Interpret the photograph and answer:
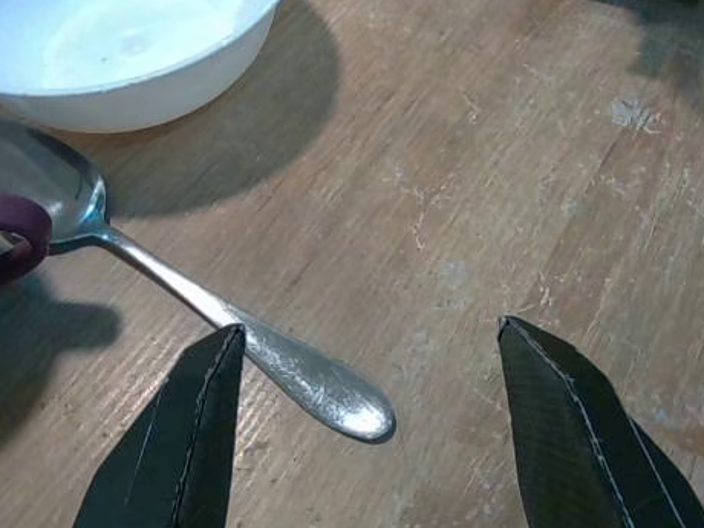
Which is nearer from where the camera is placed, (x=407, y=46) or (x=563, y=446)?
(x=563, y=446)

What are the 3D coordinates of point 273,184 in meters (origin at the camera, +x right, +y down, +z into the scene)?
(-0.030, -0.031, 0.236)

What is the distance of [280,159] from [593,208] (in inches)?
4.67

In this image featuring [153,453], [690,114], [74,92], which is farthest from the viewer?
[690,114]

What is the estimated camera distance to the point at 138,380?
0.642 ft

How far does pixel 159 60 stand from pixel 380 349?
162 millimetres

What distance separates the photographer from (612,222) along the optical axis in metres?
0.23

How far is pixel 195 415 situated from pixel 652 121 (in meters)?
0.24

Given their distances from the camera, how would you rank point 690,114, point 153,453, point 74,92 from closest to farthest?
point 153,453 → point 74,92 → point 690,114

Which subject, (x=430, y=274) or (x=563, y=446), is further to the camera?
(x=430, y=274)

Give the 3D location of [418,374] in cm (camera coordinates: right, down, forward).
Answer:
(2.1, 3.5, 19.9)

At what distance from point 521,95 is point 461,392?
134 mm

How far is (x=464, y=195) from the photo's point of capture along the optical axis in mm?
235

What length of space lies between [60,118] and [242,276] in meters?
0.09

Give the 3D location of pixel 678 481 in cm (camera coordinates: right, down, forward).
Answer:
(3.8, 2.5, 7.4)

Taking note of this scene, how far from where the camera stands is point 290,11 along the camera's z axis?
0.952 feet

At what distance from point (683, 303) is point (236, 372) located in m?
0.18

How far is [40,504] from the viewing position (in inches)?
6.87

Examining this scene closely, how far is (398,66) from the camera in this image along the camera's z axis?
10.66 inches

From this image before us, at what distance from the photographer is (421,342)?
0.20 metres

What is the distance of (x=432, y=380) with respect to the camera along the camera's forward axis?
7.78 inches

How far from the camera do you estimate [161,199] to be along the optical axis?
23.2cm

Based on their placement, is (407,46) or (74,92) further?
(407,46)
